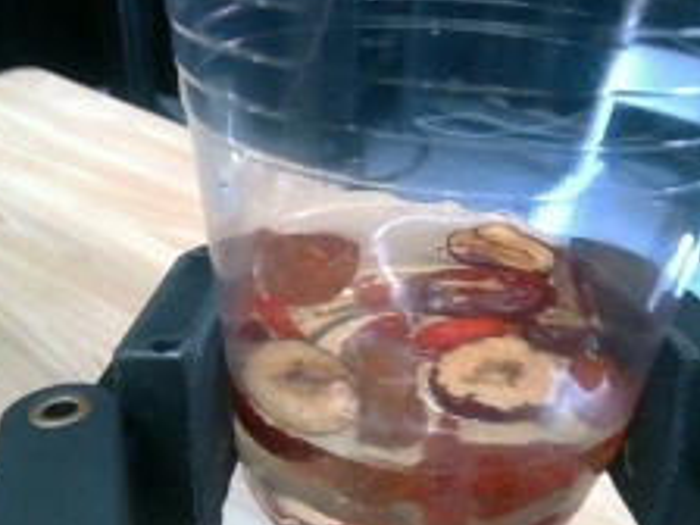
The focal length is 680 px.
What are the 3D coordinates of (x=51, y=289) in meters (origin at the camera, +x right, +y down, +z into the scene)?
(-0.187, 0.017, 0.421)

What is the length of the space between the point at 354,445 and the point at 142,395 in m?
0.024

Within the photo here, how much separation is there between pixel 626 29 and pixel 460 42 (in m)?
0.013

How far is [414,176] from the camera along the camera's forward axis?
62 millimetres

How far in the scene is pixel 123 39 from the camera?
1508mm

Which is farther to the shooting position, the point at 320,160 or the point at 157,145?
the point at 157,145

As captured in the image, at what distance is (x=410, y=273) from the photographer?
67mm

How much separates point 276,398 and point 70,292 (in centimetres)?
38.2

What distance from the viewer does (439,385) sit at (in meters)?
0.071

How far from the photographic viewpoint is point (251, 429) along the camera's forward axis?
0.082m

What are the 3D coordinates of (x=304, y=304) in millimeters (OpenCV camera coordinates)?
(-5, 4, 71)

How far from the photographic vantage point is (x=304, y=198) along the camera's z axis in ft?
0.214

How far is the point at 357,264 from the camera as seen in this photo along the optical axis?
67 millimetres

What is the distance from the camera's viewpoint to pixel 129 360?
0.070 m

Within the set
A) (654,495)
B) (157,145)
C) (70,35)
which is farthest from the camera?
(70,35)

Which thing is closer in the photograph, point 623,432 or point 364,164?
point 364,164

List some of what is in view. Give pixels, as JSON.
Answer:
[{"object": "clear plastic cup", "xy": [489, 123]}]
